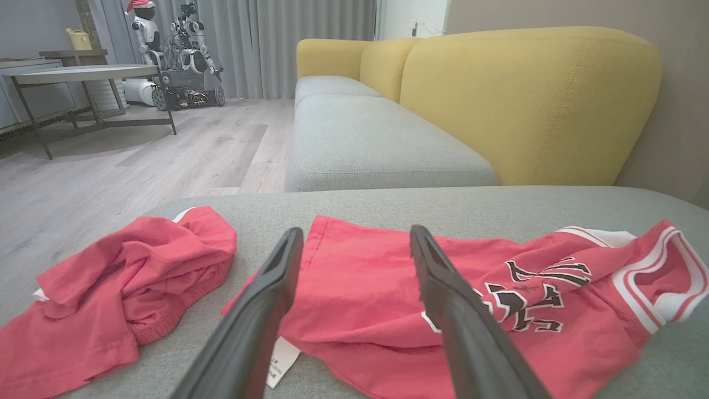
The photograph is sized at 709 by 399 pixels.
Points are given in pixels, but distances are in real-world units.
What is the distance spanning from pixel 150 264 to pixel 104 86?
3.181 metres

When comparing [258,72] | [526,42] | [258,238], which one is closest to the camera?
[258,238]

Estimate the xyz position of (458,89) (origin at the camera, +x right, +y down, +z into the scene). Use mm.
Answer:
(381, -446, 978)

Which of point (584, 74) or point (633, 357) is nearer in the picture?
point (633, 357)

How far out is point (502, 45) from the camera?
2.577 ft

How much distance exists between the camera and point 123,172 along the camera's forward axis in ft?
4.528

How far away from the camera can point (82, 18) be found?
228.3 centimetres

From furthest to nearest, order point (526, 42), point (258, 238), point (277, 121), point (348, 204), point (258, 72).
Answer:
point (258, 72) → point (277, 121) → point (526, 42) → point (348, 204) → point (258, 238)

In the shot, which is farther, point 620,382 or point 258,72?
point 258,72

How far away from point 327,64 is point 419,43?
1508mm

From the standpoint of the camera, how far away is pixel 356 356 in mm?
196

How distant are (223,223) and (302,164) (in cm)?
39.8

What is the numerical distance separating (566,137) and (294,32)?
348.0 centimetres

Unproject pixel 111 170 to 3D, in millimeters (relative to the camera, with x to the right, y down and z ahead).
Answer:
(-1287, -215, 1385)

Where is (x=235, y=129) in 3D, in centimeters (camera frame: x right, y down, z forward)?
(-95.0, -65.4, 215.1)

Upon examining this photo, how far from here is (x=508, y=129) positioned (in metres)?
0.739

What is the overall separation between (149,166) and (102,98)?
1648mm

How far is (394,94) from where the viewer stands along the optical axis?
1.682m

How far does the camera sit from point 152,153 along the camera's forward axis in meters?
1.623

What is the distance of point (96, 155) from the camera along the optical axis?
156.0 cm

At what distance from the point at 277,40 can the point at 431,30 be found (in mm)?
2163

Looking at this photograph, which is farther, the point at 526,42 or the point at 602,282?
the point at 526,42

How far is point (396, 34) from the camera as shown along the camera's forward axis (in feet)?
8.206
